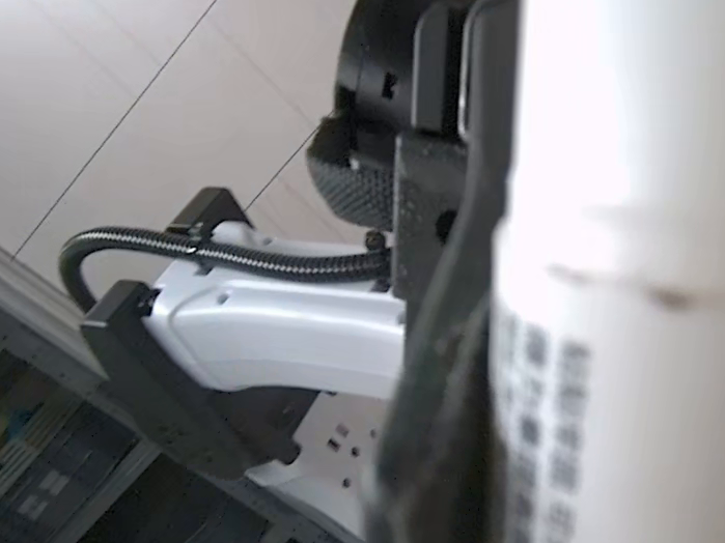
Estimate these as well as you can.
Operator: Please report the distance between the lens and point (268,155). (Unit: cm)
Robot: About 75.8 cm.
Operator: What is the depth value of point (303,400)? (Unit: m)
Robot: Its depth is about 0.377 m.
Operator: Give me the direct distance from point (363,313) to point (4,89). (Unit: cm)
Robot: Just about 59.1 cm.
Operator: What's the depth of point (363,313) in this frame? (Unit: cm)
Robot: I'd estimate 28.5 cm.
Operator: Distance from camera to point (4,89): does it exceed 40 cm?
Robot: yes
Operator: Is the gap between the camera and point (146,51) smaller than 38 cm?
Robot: no
